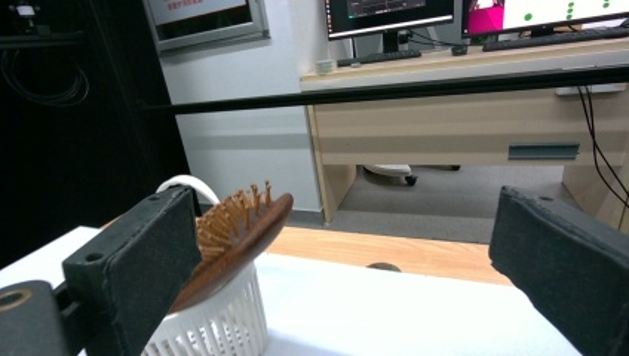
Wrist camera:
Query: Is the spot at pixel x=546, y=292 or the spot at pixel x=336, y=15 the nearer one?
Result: spot at pixel x=546, y=292
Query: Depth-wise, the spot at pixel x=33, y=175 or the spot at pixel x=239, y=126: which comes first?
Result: spot at pixel x=33, y=175
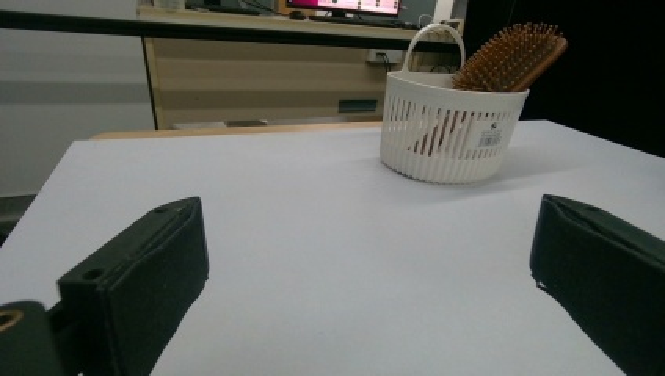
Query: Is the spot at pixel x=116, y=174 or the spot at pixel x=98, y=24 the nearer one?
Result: spot at pixel x=116, y=174
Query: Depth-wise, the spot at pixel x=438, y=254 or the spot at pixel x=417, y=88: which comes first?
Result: spot at pixel x=438, y=254
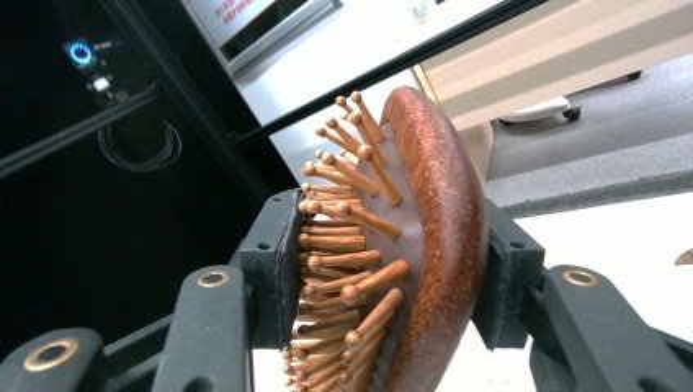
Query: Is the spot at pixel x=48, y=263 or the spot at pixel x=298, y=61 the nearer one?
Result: spot at pixel x=48, y=263
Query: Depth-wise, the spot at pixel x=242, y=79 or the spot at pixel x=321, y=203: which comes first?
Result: spot at pixel x=321, y=203
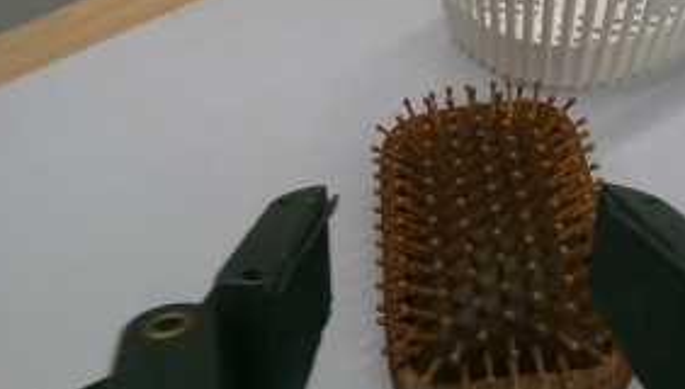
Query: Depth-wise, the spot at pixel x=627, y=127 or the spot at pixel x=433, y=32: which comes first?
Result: spot at pixel x=627, y=127
